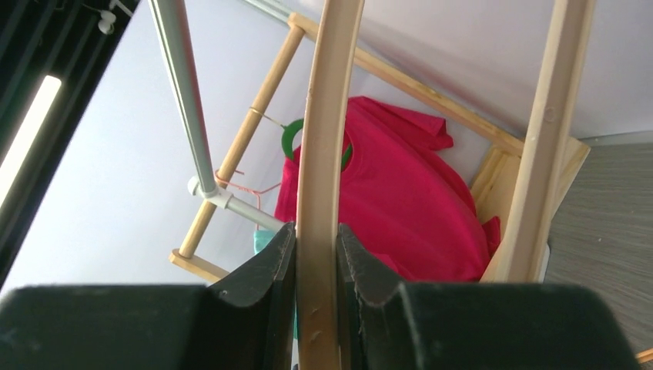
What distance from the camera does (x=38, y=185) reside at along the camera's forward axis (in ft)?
6.212

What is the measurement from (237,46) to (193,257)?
473 millimetres

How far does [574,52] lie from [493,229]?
0.633 meters

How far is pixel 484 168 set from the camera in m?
0.791

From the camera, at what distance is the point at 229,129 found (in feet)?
2.489

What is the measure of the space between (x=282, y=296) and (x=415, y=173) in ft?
2.101

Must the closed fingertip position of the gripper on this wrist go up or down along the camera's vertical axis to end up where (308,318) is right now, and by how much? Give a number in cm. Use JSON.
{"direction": "down", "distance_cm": 2.6}

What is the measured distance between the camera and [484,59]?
54.6 cm

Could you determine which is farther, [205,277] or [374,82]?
[374,82]

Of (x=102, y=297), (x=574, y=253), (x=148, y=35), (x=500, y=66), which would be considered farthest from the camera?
(x=148, y=35)

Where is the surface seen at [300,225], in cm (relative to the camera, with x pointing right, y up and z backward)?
(-0.8, -1.3, -11.8)

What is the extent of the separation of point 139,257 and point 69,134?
5.339 ft

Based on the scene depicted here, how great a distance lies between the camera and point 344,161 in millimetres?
660

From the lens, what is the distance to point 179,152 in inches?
30.18

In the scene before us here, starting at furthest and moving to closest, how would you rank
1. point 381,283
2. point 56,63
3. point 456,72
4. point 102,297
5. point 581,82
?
point 56,63 > point 456,72 > point 581,82 > point 381,283 > point 102,297

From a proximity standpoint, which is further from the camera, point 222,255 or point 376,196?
point 222,255

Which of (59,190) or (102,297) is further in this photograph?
(59,190)

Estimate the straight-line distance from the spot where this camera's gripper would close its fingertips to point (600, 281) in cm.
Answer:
49.1

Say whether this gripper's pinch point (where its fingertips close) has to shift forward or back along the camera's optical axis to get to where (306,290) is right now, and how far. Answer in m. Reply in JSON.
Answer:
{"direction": "back", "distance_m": 0.035}

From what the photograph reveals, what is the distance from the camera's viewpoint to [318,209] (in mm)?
119

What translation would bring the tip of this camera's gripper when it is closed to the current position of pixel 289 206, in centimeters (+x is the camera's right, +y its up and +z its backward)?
(-5.2, -1.2, -41.9)

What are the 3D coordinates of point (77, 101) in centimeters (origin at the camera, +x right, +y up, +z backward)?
(-145.2, 52.0, -195.1)

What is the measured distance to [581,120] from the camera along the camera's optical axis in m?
0.554

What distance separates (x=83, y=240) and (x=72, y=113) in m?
1.589

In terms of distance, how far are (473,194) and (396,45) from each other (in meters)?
0.389

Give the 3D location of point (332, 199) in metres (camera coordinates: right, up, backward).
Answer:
(0.004, -0.004, -0.120)

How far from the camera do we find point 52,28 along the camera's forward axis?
178.7 centimetres
